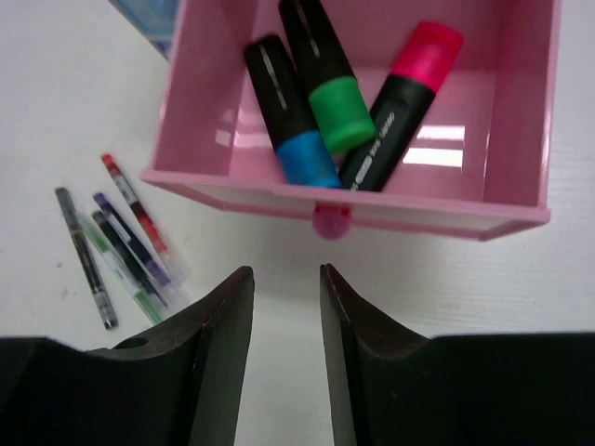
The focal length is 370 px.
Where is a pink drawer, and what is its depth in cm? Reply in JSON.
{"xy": [469, 180], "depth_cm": 18.6}
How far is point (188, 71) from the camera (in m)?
0.166
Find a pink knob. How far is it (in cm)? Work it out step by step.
Position in the image: (331, 218)
Endpoints: (313, 219), (350, 225)
Span in the image = √((350 − 313)² + (225 − 219)²) = 37 px
Actual span ≈ 1.7 cm
Distance = focal length × actual span ÷ span in the image = 370 × 1.7 ÷ 37 = 17.0 cm
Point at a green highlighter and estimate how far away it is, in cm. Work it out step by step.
Position in the image: (337, 104)
Endpoints: (302, 81), (348, 62)
Span in the image = √((348 − 302)² + (81 − 62)²) = 50 px
Actual span ≈ 2.6 cm
Distance = focal length × actual span ÷ span in the image = 370 × 2.6 ÷ 50 = 19.2 cm
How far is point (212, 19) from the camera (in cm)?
17.9
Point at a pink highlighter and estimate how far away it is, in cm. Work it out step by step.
Position in the image: (424, 64)
Endpoints: (377, 96), (421, 120)
Span in the image = √((421 − 377)² + (120 − 96)²) = 50 px
Actual span ≈ 2.6 cm
Distance = focal length × actual span ÷ span in the image = 370 × 2.6 ÷ 50 = 19.2 cm
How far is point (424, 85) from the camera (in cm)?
18.3
